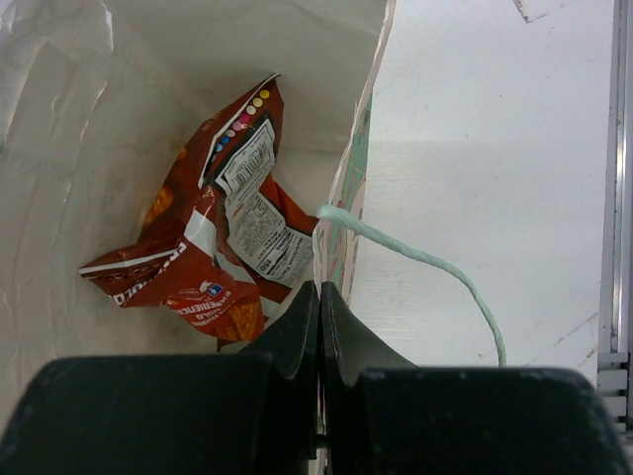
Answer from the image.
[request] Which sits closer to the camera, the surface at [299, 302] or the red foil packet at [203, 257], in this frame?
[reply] surface at [299, 302]
